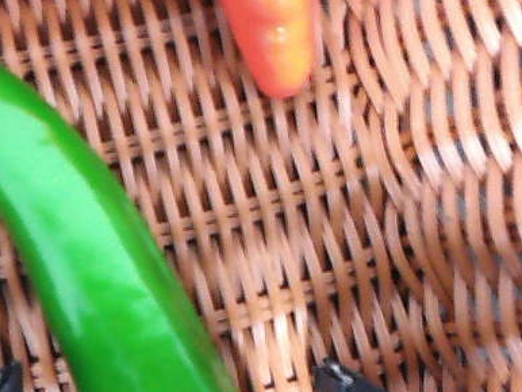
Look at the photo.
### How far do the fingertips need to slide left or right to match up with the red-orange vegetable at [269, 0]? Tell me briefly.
Estimate: 20 mm to the right.

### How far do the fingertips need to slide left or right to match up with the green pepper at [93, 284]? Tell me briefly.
Estimate: 14 mm to the left.

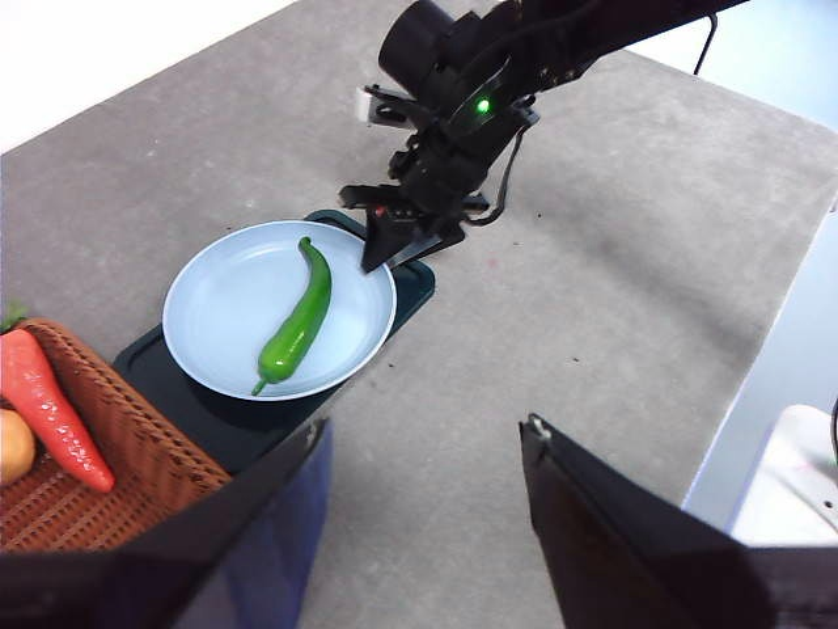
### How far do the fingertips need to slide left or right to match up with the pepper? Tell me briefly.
Estimate: 115 mm to the left.

